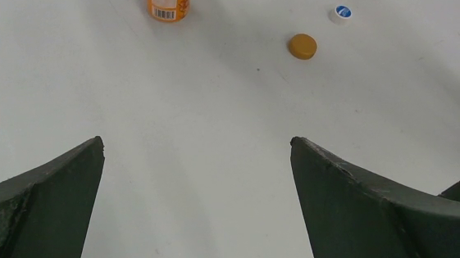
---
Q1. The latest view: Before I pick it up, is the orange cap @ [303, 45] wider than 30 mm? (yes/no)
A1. Yes

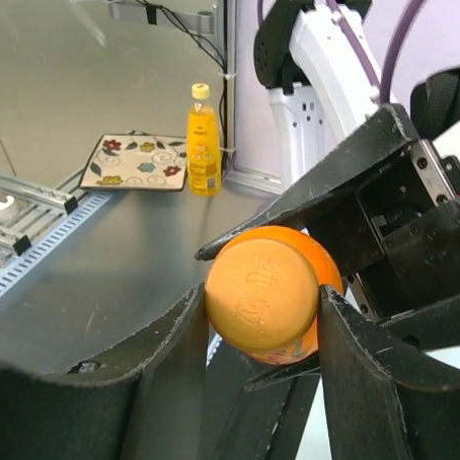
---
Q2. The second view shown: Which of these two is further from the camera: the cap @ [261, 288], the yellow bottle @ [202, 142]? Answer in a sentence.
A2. Of the two, the cap @ [261, 288] and the yellow bottle @ [202, 142], the farther is the yellow bottle.

